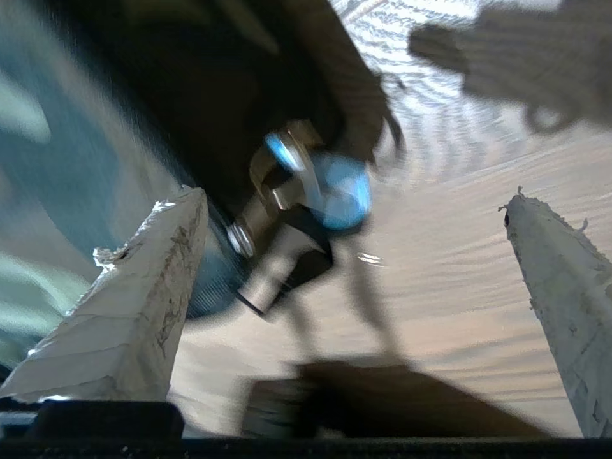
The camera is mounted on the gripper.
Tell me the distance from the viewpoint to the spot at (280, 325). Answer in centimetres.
48.6
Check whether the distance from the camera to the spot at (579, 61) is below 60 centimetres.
yes
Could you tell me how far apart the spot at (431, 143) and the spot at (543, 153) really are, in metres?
0.077
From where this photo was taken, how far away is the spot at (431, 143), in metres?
0.305
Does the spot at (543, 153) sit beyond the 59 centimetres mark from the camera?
no
